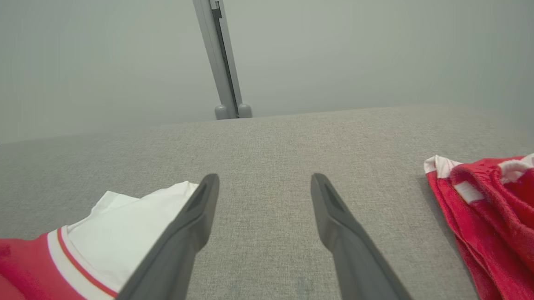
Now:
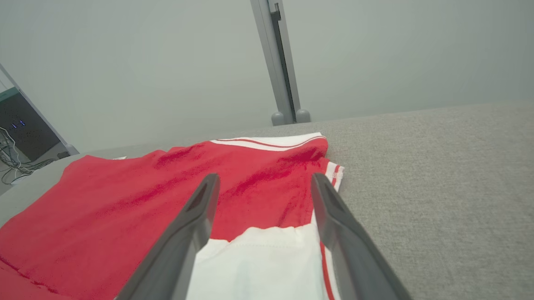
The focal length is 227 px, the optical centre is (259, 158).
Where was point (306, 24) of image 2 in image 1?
[245, 25]
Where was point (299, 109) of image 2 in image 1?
[241, 103]
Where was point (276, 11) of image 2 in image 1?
[217, 9]
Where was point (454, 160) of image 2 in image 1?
[342, 152]
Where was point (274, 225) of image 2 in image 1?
hidden
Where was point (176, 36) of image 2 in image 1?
[112, 22]
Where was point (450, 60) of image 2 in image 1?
[365, 68]
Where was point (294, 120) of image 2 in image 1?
[236, 114]
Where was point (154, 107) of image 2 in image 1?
[88, 95]
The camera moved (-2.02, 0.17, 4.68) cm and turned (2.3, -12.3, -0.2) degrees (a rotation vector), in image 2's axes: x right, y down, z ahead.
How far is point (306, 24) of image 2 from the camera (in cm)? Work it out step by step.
In image 1: (245, 25)
Lens distortion: small
Without the rotation = (245, 25) rotated by (-2.3, 12.3, 0.2) degrees = (294, 36)
Shift in x = 294 - 306 = -12 px
Pixels from centre = 294 - 259 = 35 px
Depth = (focal length · move right - pixels from centre · move ahead) / shift = (227 · (-2.02) - 35 · 4.68) / (-12) = (-458.54 - 163.8) / (-12) = -622.34 / (-12) = 51.9 cm
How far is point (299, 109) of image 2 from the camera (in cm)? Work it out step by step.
In image 1: (241, 103)
Lens distortion: small
Without the rotation = (241, 103) rotated by (-2.3, 12.3, 0.2) degrees = (290, 112)
Shift in x = 290 - 299 = -9 px, too small to triangulate
Depth ≈ 66.0 cm
